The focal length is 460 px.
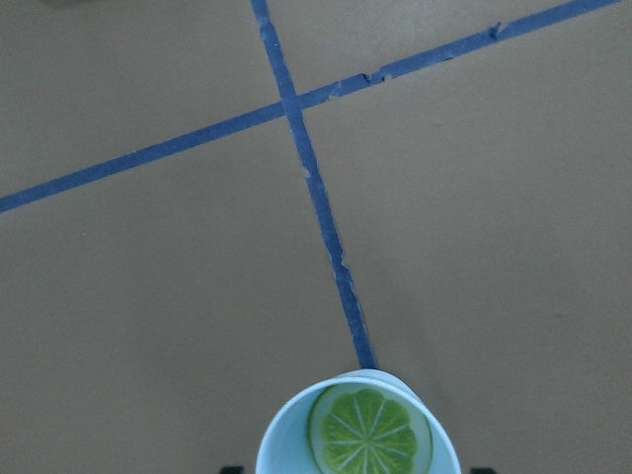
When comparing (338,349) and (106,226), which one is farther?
(106,226)

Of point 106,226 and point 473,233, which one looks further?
point 106,226

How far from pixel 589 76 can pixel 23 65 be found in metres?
0.364

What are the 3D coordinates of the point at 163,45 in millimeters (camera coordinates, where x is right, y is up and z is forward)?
(-102, 125, 301)

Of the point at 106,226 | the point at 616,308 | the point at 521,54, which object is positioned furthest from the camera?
the point at 106,226

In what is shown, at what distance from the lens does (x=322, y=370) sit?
261 millimetres

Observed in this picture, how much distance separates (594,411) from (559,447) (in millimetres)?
27

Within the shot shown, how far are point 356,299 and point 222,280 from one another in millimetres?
81

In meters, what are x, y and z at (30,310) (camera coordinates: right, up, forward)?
(-0.183, -0.048, 0.290)

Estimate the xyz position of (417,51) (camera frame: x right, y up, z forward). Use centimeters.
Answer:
(6.1, 11.2, 27.8)

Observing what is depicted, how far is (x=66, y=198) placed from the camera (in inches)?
11.66

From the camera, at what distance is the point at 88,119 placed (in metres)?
0.302

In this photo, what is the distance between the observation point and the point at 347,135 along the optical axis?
0.277m

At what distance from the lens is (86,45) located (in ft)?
1.014

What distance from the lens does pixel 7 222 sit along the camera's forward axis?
0.983 ft

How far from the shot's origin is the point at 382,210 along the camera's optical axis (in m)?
0.268

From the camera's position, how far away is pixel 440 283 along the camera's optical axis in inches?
10.17

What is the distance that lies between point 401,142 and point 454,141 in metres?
0.031

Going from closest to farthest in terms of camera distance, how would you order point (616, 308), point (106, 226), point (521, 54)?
point (616, 308), point (521, 54), point (106, 226)

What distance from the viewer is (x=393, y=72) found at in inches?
10.94

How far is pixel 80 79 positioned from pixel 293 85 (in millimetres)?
146

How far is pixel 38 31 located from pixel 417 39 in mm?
259

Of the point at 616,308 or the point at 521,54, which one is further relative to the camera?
the point at 521,54
